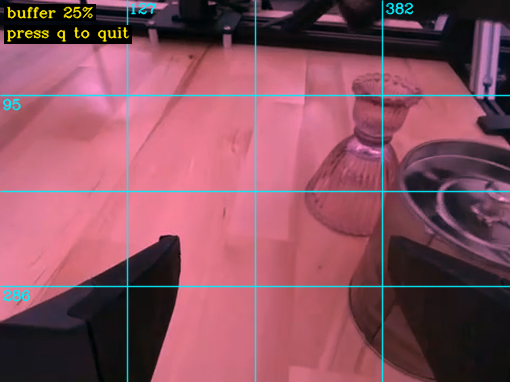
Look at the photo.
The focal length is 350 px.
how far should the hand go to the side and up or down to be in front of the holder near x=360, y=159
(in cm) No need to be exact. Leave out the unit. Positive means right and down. [6, 0]
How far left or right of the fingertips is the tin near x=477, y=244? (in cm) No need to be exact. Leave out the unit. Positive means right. 7
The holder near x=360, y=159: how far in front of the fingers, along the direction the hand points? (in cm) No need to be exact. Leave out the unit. 12
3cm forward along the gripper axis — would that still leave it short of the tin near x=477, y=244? no
